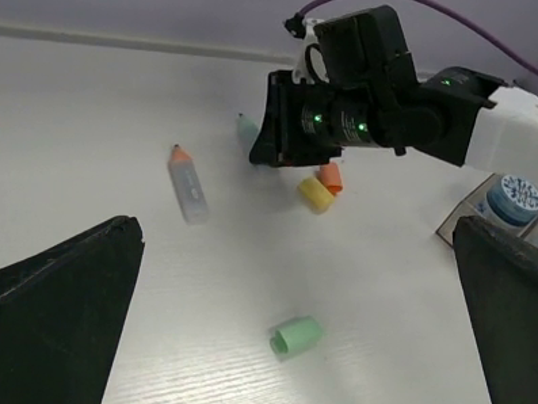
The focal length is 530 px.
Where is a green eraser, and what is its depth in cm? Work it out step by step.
Pixel: (293, 336)
Edges: (271, 348), (319, 324)
Size in pixels = sqrt((319 - 271)**2 + (348 - 324)**2) = 54 px
True size ~ 4.9 cm
Distance from the camera = focal length * true size / size in pixels = 530 * 4.9 / 54 = 48.1 cm
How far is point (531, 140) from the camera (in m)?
0.384
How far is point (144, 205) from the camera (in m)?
0.526
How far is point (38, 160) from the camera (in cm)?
51.5
